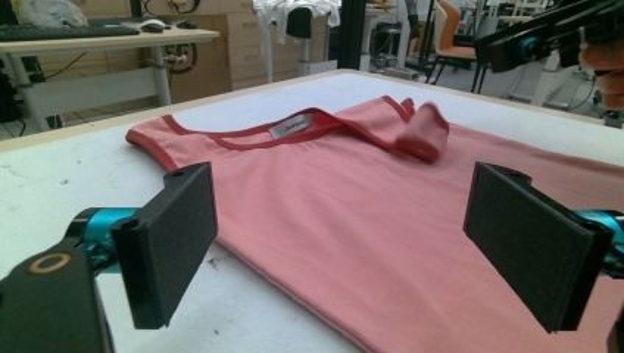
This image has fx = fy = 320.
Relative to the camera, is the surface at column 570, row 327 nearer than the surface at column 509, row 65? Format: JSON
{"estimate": true}
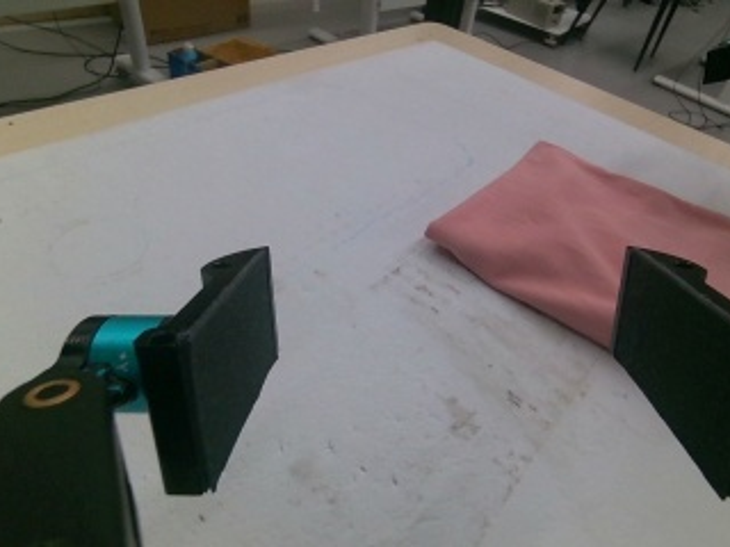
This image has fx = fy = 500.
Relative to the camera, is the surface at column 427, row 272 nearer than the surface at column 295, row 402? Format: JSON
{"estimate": false}
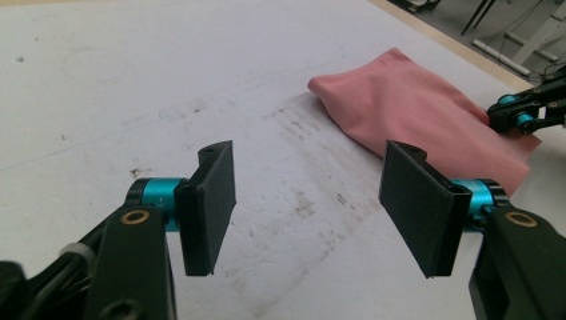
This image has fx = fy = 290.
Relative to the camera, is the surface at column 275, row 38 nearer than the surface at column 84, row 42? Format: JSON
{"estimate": false}
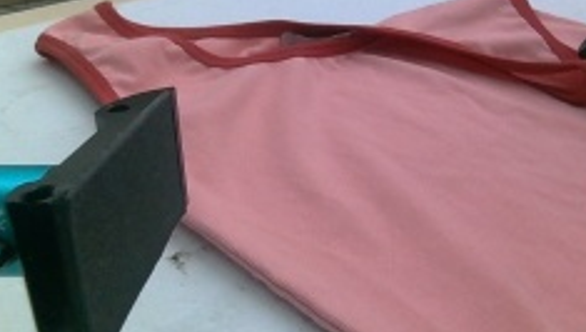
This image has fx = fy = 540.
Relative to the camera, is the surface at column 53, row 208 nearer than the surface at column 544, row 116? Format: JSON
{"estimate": true}
